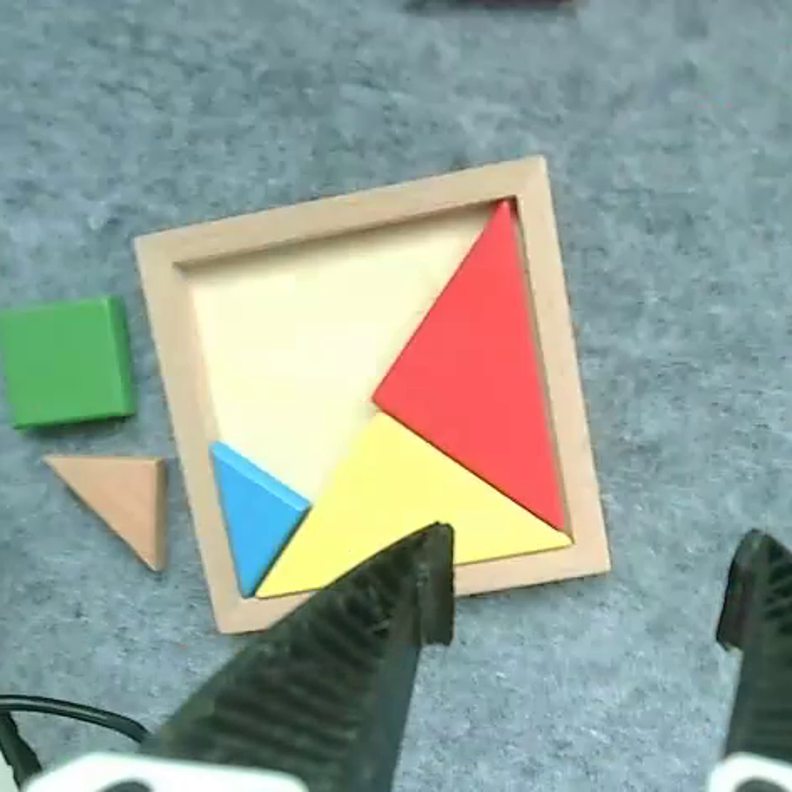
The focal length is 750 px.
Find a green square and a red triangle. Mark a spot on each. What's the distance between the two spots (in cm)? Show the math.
Green square: pixel (64, 359), depth ~ 22.5 cm
Red triangle: pixel (475, 378), depth ~ 21.8 cm
Difference across the image ~ 12.2 cm
Depth difference = 22.5 - 21.8 = 0.7 cm
Straight-line distance = sqrt(difference across the image**2 + depth difference**2) = sqrt(12.2**2 + 0.7**2) = 12.2 cm
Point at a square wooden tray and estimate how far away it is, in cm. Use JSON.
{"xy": [358, 208], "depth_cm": 21.7}
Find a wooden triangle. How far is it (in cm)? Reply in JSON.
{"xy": [123, 497], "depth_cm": 22.8}
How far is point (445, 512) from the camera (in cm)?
22.3
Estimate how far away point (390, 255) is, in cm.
22.3
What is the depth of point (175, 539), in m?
0.24
